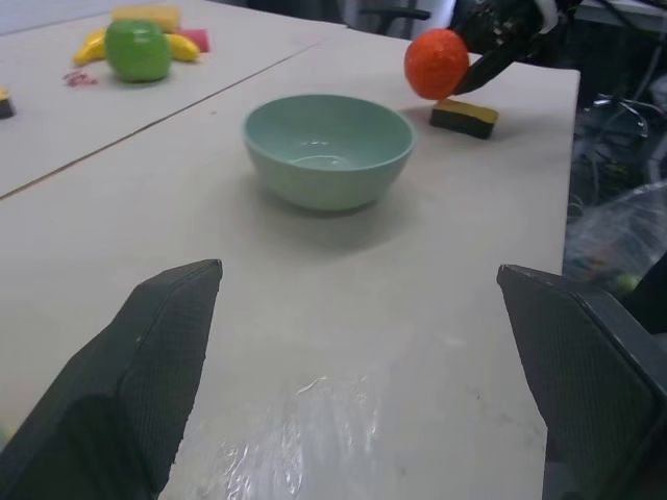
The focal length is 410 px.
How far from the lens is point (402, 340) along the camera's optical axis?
0.237 metres

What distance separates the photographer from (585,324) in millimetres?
70

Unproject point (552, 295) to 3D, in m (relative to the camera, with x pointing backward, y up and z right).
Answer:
(-0.078, -0.008, 0.042)

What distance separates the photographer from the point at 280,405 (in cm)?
20.2

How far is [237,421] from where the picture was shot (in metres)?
0.195

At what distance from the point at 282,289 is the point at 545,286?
194 mm

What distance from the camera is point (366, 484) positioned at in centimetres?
17.7

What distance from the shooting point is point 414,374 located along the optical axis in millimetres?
220

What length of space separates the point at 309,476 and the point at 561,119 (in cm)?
50.4

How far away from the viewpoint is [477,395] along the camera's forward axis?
0.214 metres

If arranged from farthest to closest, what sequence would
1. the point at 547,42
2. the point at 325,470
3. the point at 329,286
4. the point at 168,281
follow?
the point at 547,42, the point at 329,286, the point at 325,470, the point at 168,281

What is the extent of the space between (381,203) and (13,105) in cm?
39.3

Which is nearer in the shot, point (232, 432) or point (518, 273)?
point (518, 273)

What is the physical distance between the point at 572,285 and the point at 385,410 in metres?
0.147

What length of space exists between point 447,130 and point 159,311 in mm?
435

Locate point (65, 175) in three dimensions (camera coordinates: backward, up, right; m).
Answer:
(-0.337, 0.063, -0.223)

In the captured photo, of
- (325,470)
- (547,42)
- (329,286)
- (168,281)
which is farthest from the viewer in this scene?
(547,42)

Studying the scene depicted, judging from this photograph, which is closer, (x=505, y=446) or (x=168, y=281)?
(x=168, y=281)

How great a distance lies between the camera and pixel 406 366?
0.224 m

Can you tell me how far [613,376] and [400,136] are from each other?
30.3 centimetres

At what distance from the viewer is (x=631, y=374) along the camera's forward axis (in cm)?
6.1

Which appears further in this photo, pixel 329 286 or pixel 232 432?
pixel 329 286

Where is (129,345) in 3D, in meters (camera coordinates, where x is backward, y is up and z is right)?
(-0.062, -0.014, -0.031)
